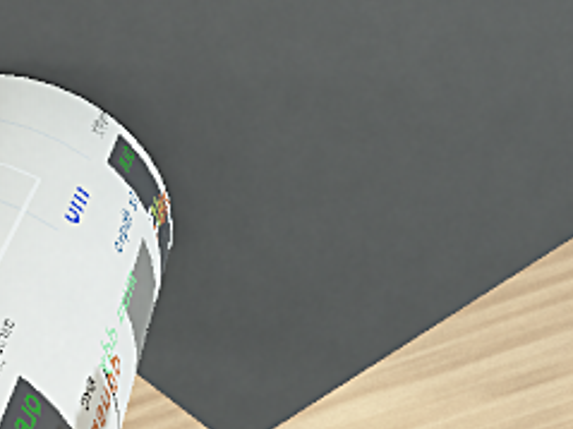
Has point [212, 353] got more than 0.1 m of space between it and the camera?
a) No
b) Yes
b
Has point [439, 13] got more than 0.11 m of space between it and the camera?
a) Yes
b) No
a
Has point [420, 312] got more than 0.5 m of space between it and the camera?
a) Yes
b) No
b
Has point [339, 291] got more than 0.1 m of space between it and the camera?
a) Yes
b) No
a
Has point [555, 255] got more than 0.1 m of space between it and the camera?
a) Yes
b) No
a
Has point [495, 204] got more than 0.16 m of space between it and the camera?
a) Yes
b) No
a
